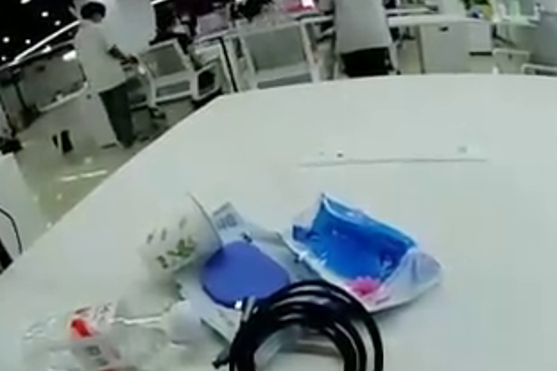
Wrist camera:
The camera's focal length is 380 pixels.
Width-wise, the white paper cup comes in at 5.0 centimeters.
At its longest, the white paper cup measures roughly 7.8 centimeters.
